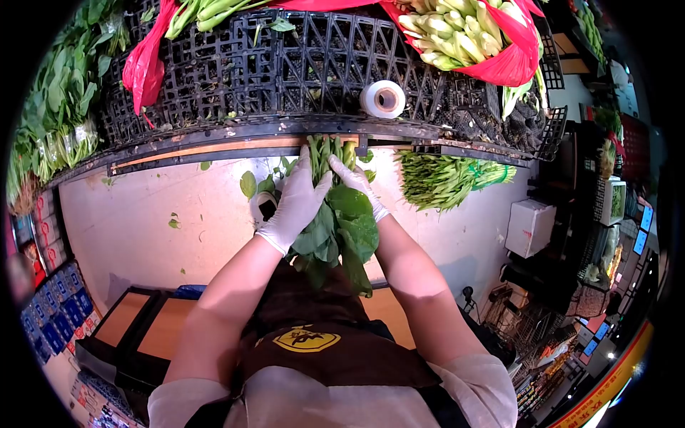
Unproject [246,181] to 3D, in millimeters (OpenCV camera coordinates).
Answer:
(-474, -166, 1052)

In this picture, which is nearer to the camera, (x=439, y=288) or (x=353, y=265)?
(x=439, y=288)

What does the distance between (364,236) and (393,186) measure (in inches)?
37.18

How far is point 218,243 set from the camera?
1093 mm

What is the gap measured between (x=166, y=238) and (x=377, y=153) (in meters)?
1.327

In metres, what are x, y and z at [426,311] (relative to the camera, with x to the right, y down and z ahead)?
(0.130, 0.144, 0.285)

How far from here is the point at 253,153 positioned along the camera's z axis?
1.716 ft

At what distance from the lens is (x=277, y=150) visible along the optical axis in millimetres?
534

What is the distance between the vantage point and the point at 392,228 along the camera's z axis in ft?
1.193

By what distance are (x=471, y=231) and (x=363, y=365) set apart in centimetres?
161.8

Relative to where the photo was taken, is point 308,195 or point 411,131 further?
point 411,131

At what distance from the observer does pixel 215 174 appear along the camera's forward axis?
998mm

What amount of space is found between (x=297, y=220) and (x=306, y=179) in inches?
2.59

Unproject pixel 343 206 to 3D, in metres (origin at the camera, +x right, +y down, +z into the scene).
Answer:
(0.008, -0.012, 0.362)

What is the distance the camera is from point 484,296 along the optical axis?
5.747 ft

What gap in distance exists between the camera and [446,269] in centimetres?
160.7

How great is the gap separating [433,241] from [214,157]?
139.9 cm

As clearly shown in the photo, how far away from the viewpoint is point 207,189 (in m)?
1.002

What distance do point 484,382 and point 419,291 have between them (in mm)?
181

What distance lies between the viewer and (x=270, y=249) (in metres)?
0.303
